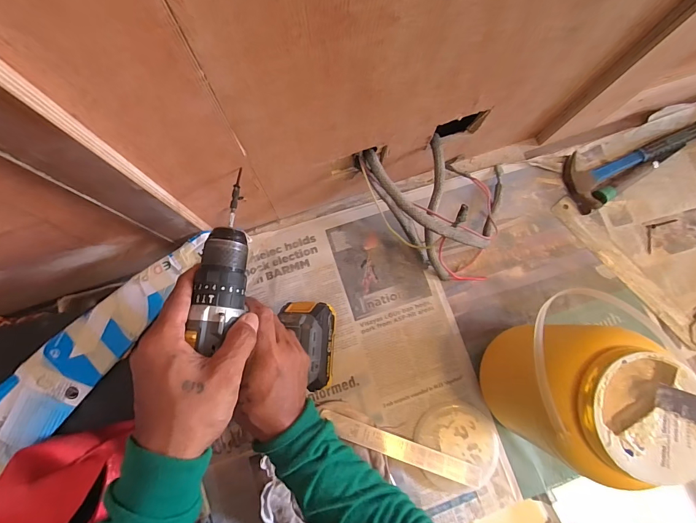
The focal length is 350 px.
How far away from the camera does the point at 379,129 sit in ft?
1.290

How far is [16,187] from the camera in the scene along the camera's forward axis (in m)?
0.270

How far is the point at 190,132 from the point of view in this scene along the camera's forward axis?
0.287 m

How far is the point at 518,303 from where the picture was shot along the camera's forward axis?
1.818 feet

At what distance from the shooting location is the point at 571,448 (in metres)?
0.340

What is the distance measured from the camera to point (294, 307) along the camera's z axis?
48.2 cm

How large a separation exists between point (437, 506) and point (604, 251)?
468 millimetres

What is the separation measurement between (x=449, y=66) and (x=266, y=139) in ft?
0.615

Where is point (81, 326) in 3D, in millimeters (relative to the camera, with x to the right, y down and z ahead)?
(-318, 77, 408)

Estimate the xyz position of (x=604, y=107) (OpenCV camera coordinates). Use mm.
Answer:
(377, -227, 514)

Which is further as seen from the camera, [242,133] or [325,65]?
[242,133]

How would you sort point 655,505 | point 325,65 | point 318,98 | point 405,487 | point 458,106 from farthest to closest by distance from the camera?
point 655,505, point 405,487, point 458,106, point 318,98, point 325,65

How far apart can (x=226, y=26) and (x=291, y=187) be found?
0.857ft

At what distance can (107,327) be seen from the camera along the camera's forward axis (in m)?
0.408

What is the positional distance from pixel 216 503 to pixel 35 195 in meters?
0.442

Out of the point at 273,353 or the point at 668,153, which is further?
the point at 668,153

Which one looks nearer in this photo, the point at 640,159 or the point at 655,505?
the point at 640,159

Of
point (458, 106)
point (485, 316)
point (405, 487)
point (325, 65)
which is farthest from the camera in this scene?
point (485, 316)

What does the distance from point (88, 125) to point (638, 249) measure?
728mm

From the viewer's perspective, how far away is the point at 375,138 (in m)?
0.409

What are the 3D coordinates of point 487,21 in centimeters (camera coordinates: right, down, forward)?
(11.3, -19.4, 28.0)

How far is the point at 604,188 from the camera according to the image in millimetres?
563

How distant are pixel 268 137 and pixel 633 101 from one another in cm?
56.2
